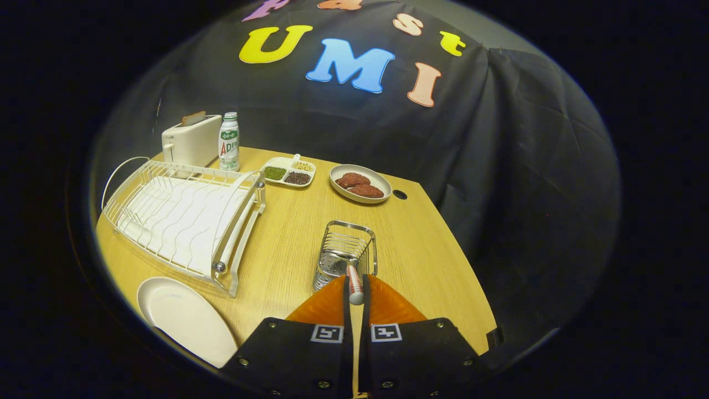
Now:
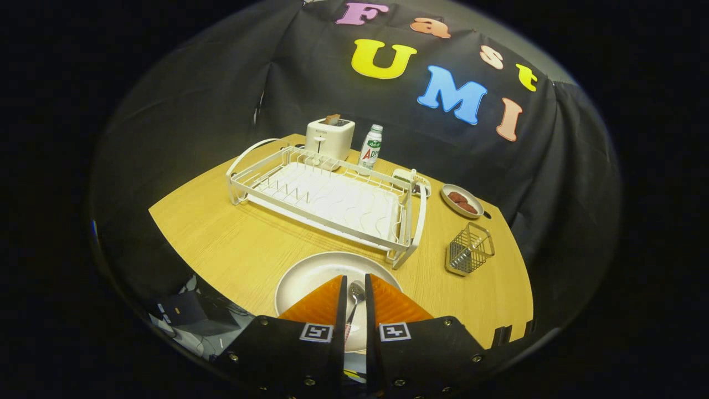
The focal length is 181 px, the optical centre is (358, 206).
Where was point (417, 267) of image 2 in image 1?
[269, 289]
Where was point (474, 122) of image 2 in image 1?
[378, 90]
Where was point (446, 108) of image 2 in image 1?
[342, 80]
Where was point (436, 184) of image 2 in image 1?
[327, 167]
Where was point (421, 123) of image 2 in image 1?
[313, 100]
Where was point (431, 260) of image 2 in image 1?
[290, 280]
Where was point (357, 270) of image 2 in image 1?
[187, 301]
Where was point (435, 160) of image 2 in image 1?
[333, 140]
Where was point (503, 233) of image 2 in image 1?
[424, 213]
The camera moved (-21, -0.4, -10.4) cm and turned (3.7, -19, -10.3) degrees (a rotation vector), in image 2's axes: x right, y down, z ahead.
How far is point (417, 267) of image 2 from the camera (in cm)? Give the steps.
In image 1: (269, 289)
Lens distortion: too large to triangulate
Estimated depth ≈ 34.5 cm
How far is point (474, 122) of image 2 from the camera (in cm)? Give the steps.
In image 1: (378, 90)
Lens distortion: too large to triangulate
Estimated depth ≈ 71.7 cm
